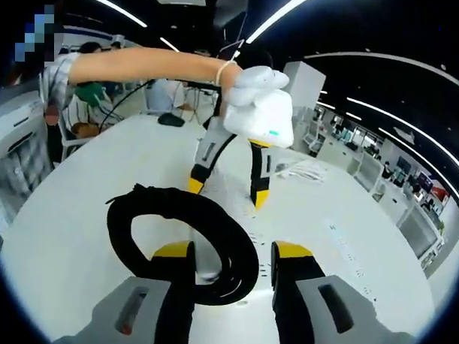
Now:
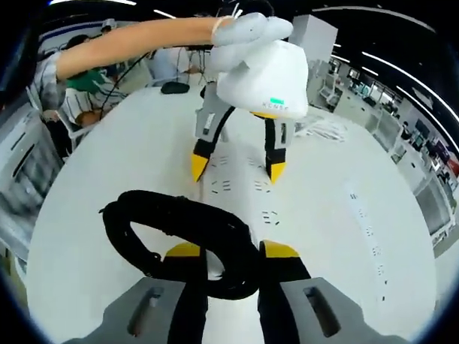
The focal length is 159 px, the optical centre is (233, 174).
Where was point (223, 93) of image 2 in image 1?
[230, 122]
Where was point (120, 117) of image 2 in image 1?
[118, 136]
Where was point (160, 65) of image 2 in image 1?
[157, 96]
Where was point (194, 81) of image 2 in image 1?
[186, 118]
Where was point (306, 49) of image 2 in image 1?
[293, 96]
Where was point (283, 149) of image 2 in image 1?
[267, 178]
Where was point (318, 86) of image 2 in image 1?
[302, 132]
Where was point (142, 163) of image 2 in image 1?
[136, 181]
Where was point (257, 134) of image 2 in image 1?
[243, 171]
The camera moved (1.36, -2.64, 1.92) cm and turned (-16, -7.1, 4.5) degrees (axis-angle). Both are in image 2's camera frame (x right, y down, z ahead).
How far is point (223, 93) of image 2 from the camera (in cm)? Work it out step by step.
In image 1: (230, 122)
Lens distortion: too large to triangulate
Estimated depth ≈ 10.4 cm
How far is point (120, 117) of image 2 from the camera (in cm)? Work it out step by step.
In image 1: (118, 136)
Lens distortion: too large to triangulate
Estimated depth ≈ 31.8 cm
